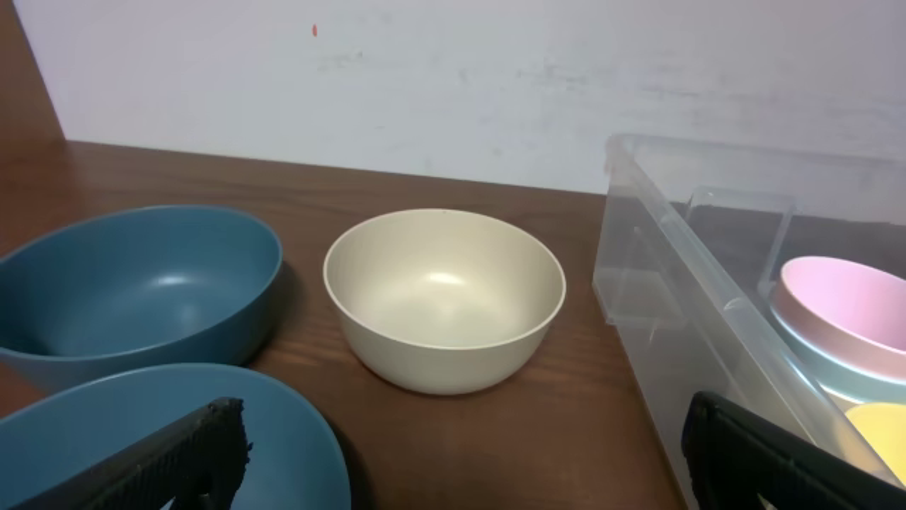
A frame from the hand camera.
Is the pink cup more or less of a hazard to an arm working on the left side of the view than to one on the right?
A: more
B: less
B
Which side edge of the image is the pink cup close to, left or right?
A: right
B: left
A
